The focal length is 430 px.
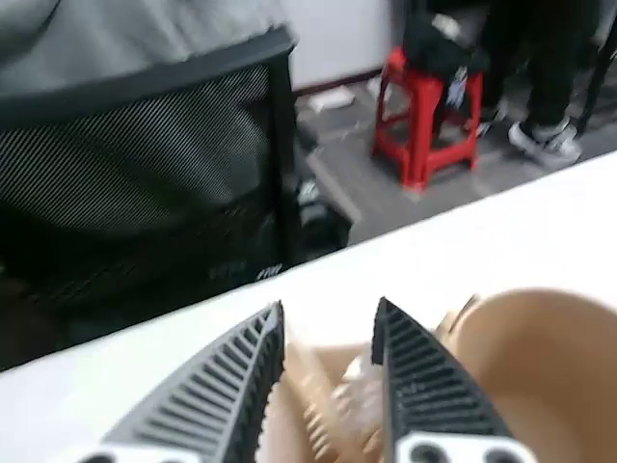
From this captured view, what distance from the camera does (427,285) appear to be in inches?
15.76

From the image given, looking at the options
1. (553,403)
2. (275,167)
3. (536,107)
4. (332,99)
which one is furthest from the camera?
(332,99)

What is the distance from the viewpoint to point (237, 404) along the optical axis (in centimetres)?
8.8

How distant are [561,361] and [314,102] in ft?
6.379

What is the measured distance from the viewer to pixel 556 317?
0.603 feet

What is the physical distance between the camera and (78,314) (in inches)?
25.97

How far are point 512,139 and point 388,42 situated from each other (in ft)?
2.541

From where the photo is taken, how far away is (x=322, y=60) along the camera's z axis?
77.36 inches

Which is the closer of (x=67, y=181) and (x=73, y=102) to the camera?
(x=73, y=102)

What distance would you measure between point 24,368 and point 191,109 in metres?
0.290

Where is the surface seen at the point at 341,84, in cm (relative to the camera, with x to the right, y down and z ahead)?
(15.5, -69.9, 208.9)

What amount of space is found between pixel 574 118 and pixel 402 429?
200.5 cm

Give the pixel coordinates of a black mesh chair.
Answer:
(146, 174)

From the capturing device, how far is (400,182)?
5.155 ft

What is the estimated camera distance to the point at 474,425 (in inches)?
3.24

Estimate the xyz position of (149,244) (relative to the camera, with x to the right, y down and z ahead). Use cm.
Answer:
(-22.9, 2.0, 62.7)

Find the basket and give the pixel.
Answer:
(324,411)

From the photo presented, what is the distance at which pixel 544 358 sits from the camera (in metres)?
0.196

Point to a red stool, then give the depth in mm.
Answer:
(423, 106), 1362 mm
